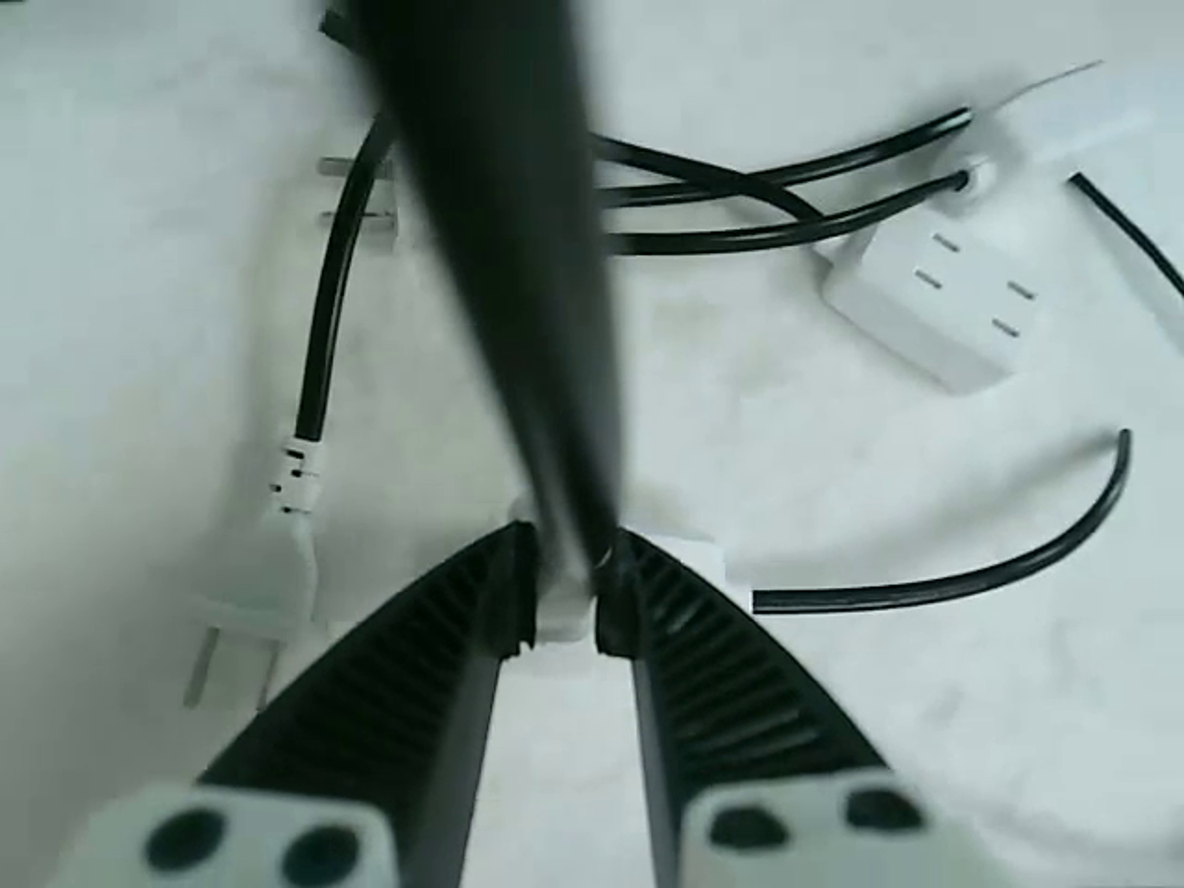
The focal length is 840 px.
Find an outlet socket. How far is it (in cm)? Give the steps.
Position in the image: (935, 295)
Edges: (853, 237), (1023, 355)
Apparent size = √((1023 - 853)² + (355 - 237)²) = 207 px
Real size ≈ 4.9 cm
Depth = focal length × real size / apparent size = 840 × 4.9 / 207 = 19.9 cm
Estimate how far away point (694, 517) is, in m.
0.193
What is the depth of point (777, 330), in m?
0.211
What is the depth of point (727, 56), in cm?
23.5
